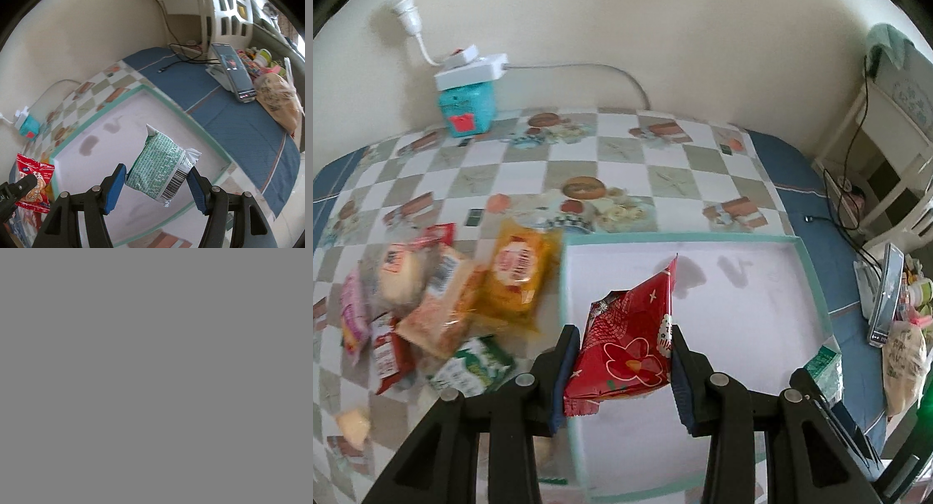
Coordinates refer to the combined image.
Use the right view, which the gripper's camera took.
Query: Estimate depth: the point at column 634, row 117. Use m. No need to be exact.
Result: Somewhere near 0.38 meters.
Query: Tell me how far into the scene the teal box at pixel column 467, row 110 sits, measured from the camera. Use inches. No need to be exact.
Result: 11 inches, roughly.
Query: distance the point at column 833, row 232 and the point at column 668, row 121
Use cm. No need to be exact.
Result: Somewhere around 35 centimeters.
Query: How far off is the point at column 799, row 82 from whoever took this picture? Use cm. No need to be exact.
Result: I'd say 33 centimeters.
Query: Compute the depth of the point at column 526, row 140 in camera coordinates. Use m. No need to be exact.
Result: I'd say 0.33 meters.
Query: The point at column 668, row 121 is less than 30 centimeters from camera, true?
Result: No.
